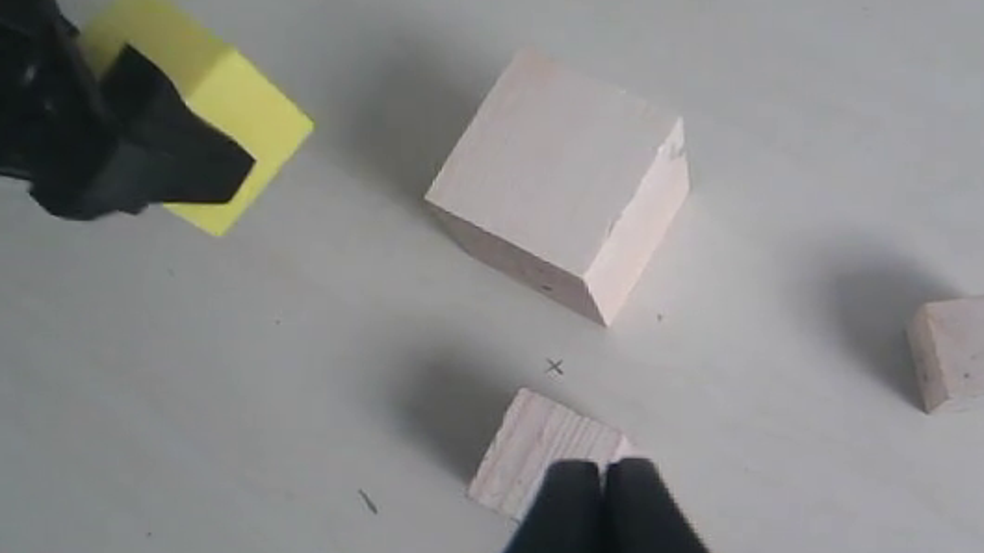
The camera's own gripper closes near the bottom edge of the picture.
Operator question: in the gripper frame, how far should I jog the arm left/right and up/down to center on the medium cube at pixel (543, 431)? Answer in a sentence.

Aligning the claw with the medium cube at pixel (543, 431) in the tool frame takes 1.9 cm left and 11.7 cm down.

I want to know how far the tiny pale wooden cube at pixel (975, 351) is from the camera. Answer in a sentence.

I'd estimate 36.8 cm.

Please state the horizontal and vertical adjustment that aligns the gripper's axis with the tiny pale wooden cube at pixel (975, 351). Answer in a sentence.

The alignment correction needed for the tiny pale wooden cube at pixel (975, 351) in the gripper frame is 15.5 cm right and 8.4 cm down.

